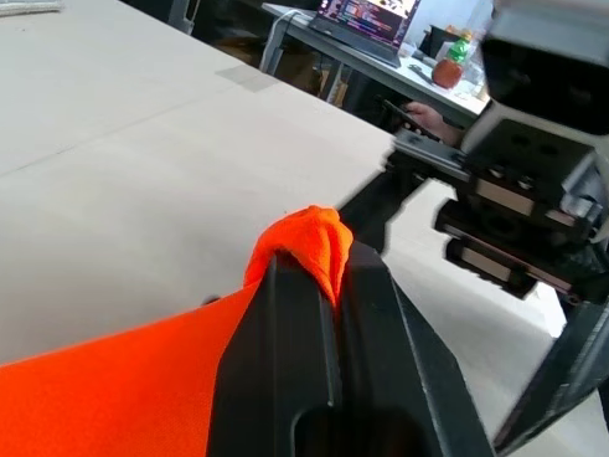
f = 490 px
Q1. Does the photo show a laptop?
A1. yes

